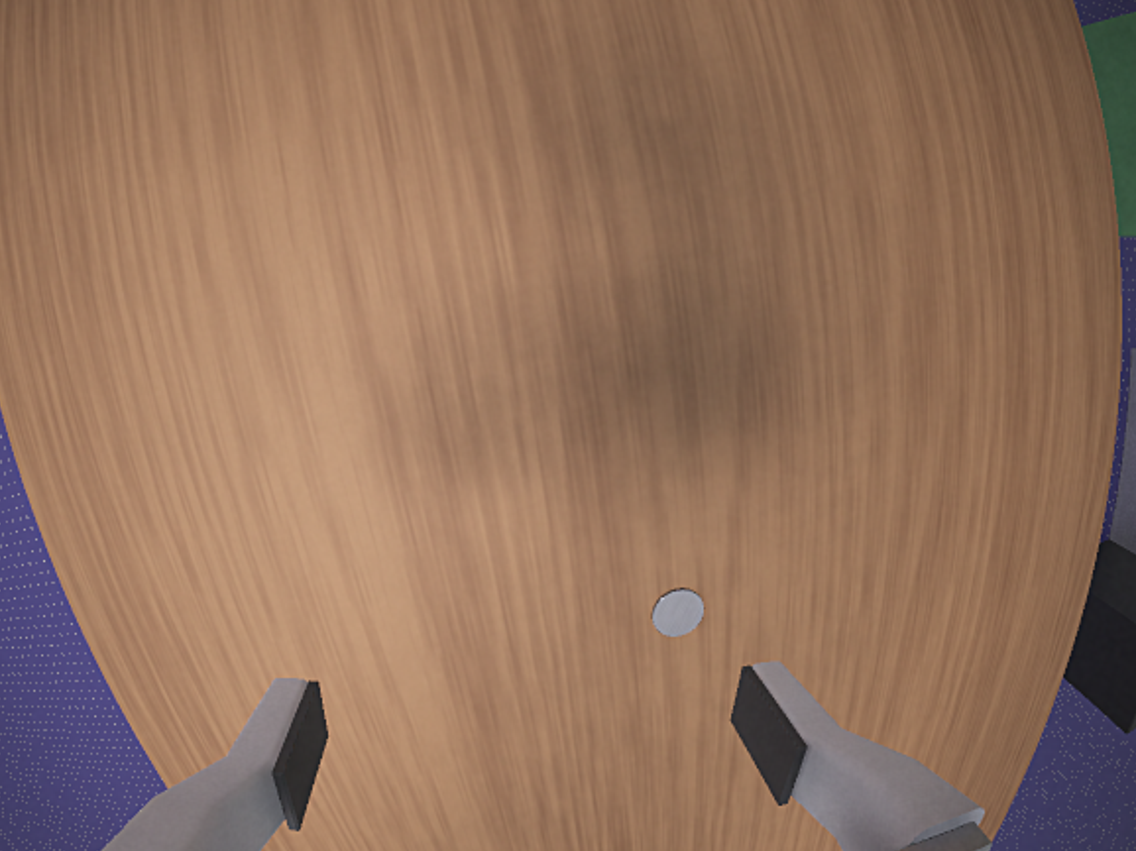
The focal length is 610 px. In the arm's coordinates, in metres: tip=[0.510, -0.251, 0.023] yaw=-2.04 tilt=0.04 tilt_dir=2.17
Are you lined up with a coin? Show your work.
Coin: at (677, 612)
Going straight down, the gripper lands at: (514, 513)
Error right in the image ~ 0.060 m
Error up in the image ~ -0.039 m
Image right, in the arm's axes = (cos(yaw), sin(yaw)) = (cos(-2.04), sin(-2.04)) = (-0.452, -0.892)
Image up, in the arm's axes = (-sin(yaw), cos(yaw)) = (0.892, -0.452)
Move = error right * image right + error up * image up = 0.060 * (-0.452, -0.892) + (-0.039) * (0.892, -0.452) = (-0.062, -0.036) m
Target = tip + move = (0.510, -0.251) + (-0.062, -0.036) = (0.448, -0.287) m
Length of the move = sqrt((-0.062)**2 + (-0.036)**2) = 0.072 m
Lined up (within 0.02 m)? 0.072 >= 0.02, so no
